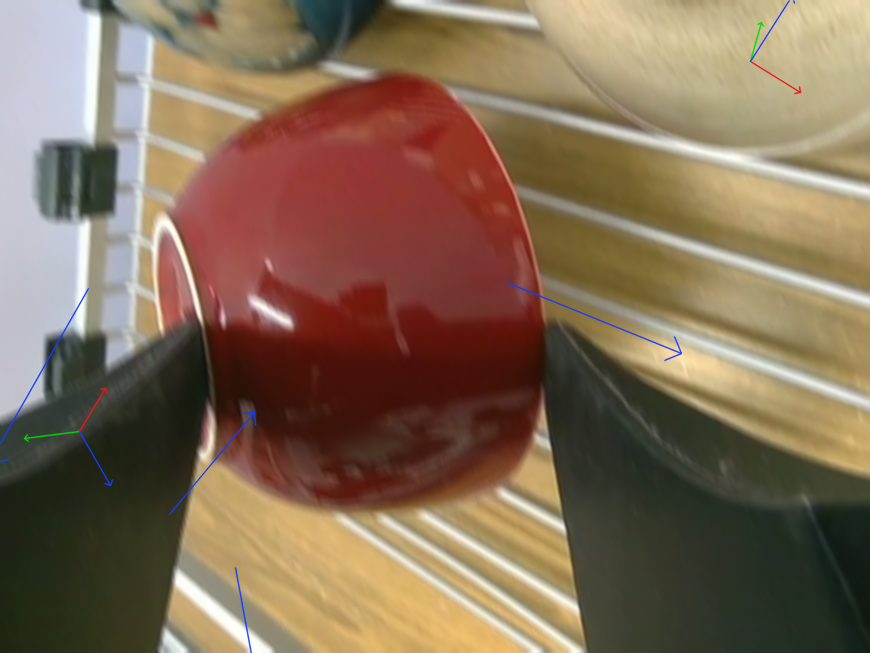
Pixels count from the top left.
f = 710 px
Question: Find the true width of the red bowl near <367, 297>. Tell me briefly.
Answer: Roughly 7 centimetres.

